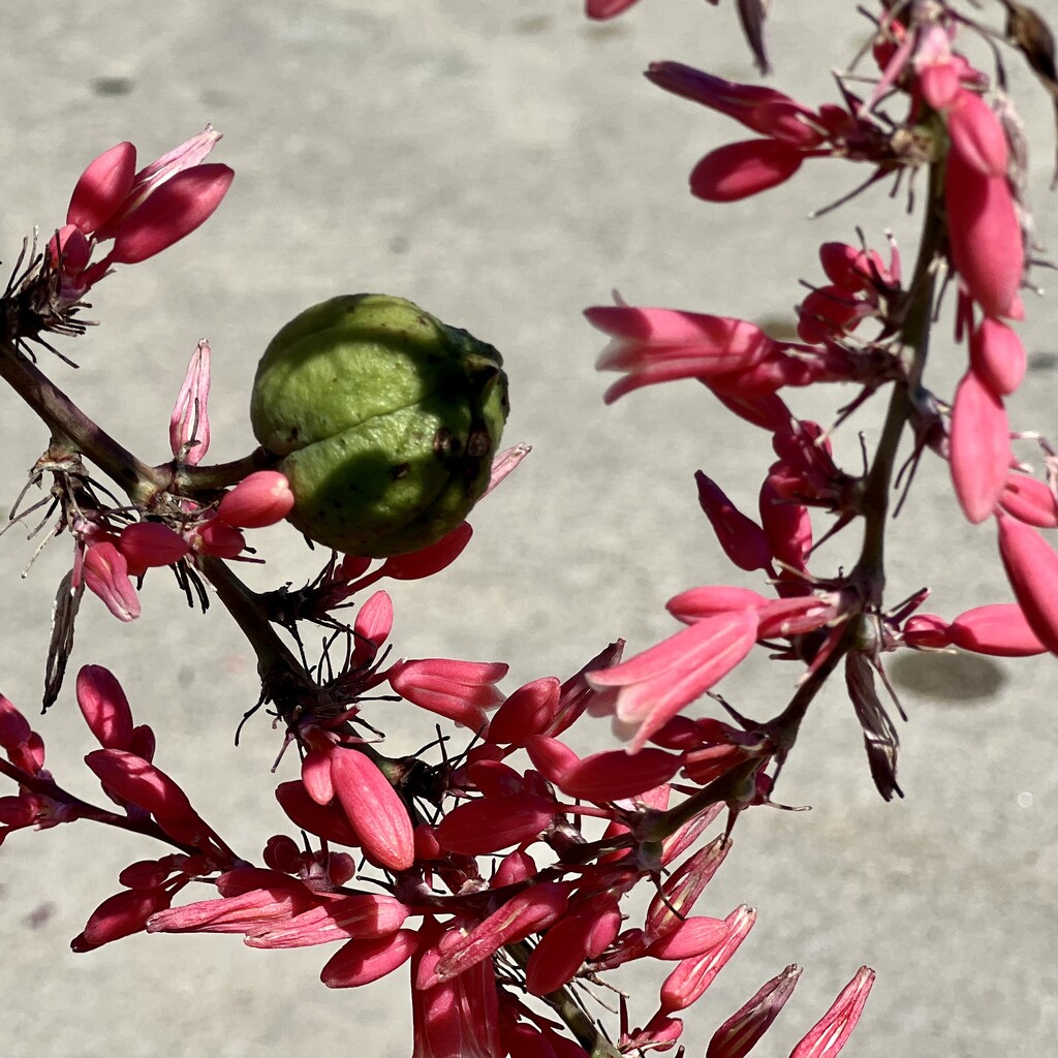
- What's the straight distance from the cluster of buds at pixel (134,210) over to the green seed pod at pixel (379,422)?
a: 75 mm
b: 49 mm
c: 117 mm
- b
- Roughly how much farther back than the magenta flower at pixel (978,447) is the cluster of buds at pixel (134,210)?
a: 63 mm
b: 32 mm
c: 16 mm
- a
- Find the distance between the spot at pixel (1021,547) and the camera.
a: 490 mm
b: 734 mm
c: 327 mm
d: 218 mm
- d
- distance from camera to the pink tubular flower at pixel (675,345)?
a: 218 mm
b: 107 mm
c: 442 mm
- a
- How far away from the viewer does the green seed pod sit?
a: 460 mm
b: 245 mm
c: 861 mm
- b
